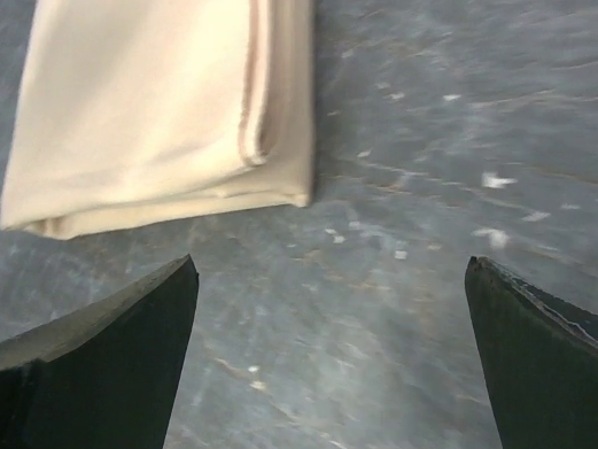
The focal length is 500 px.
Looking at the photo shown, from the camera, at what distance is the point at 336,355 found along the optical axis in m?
0.223

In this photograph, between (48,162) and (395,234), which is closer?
(395,234)

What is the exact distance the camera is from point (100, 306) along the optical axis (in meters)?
0.108

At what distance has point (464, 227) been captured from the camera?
0.682 feet

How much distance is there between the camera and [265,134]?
21.2cm

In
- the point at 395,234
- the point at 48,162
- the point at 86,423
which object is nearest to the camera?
the point at 86,423

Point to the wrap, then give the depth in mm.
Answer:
(161, 83), 253 mm

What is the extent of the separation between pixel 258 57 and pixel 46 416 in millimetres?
180

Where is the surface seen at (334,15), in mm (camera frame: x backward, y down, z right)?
(-266, -114, 20)

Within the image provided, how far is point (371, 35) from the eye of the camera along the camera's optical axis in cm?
25.2

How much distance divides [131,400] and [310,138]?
0.165 metres

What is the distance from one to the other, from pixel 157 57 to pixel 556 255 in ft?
0.692

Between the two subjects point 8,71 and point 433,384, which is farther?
point 8,71

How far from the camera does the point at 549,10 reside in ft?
0.691

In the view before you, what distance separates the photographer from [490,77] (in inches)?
8.54

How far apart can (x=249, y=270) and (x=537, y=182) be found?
142 mm

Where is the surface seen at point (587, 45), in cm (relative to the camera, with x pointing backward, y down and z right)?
(-19.9, -7.6, 12.3)

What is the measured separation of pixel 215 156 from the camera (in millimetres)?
218
